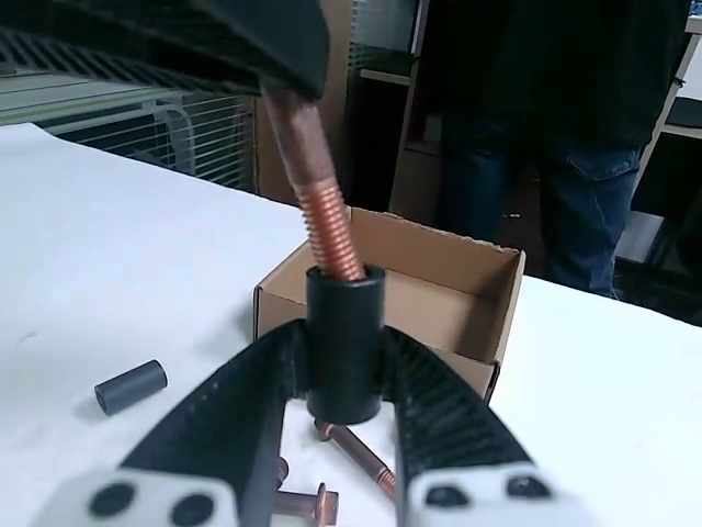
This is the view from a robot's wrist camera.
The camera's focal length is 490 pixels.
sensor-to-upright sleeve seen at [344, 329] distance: 0.121 m.
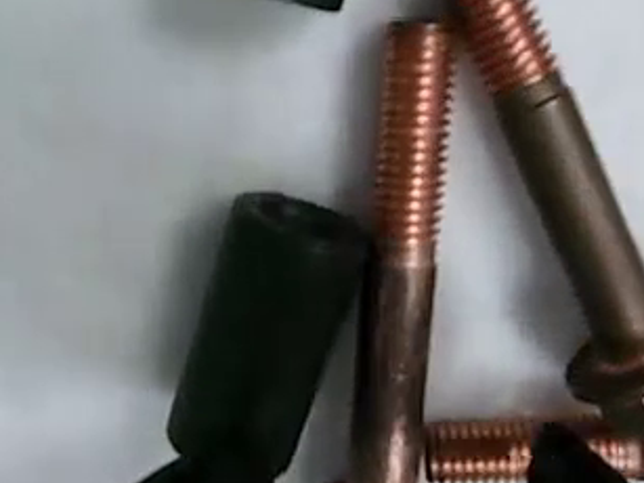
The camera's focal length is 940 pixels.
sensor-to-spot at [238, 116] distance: 0.128 m.
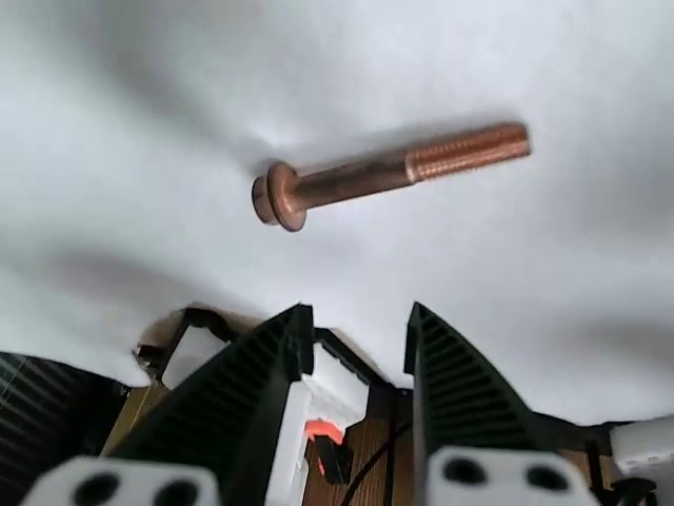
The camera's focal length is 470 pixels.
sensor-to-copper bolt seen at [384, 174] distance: 0.132 m.
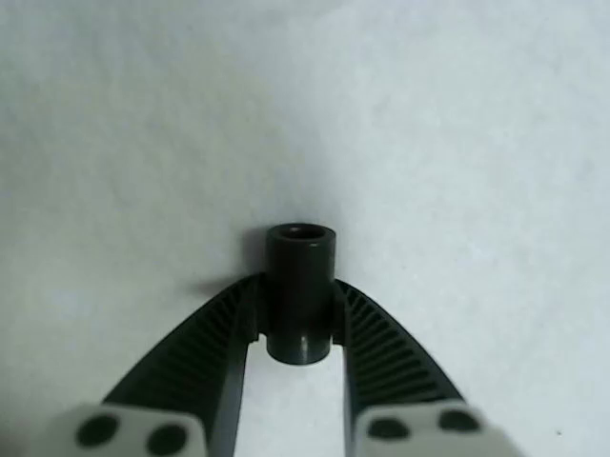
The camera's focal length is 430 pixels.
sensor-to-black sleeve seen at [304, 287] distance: 0.119 m.
